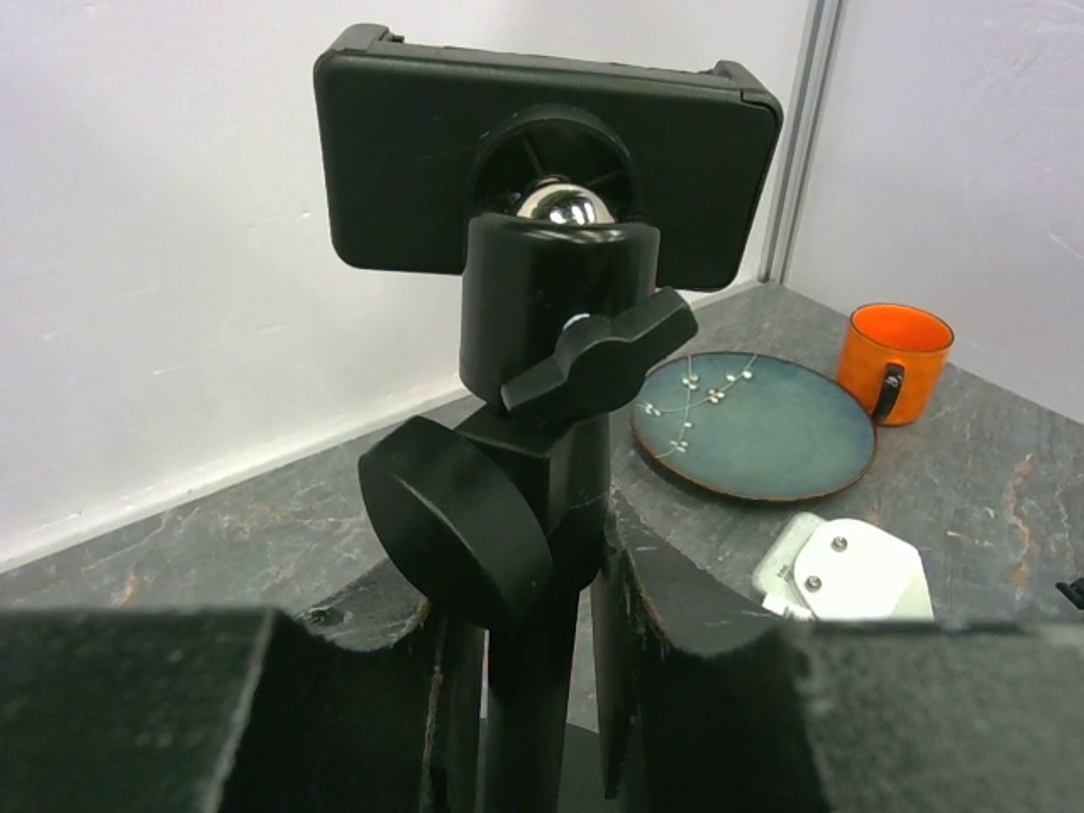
Q1. Can you estimate how wide the orange cup actually is? Report lengths in centimetres. No need to be exact. Say it as you would aloud.
A1. Eight centimetres.

Q2. In the actual world, the orange cup at (878, 337) is how far from the blue plate at (747, 424)? Report lengths in centimetres. No need to be exact. Say it as you would aloud.
A2. Fifteen centimetres.

